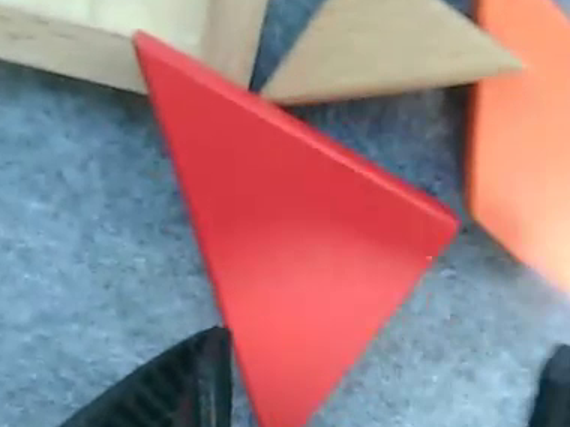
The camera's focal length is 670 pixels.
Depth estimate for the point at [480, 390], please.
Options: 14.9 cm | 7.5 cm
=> 14.9 cm
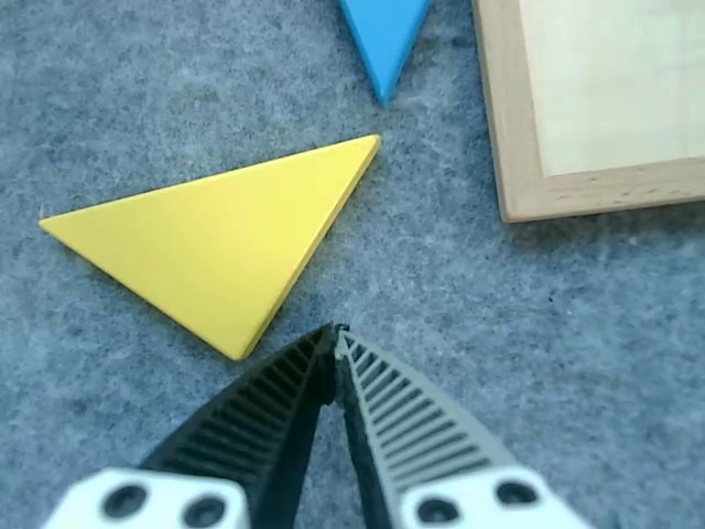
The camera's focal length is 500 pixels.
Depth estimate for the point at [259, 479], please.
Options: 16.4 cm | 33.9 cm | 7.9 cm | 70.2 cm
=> 7.9 cm
